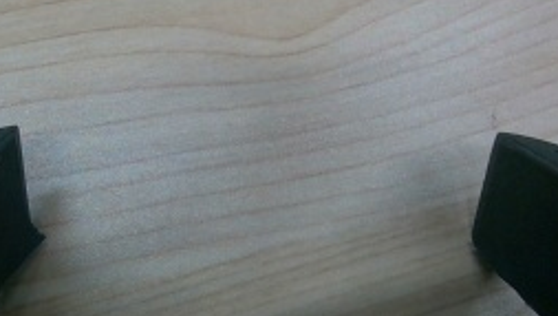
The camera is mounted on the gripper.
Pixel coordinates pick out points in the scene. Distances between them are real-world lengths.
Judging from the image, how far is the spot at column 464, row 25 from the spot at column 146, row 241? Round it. 4 inches
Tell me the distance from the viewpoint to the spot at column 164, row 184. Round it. 4 inches
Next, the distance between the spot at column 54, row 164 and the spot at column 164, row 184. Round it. 1 inch
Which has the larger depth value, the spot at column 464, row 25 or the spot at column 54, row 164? The spot at column 464, row 25
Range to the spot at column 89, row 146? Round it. 4 inches
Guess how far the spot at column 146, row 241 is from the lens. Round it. 4 inches
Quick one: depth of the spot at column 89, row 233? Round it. 4 inches
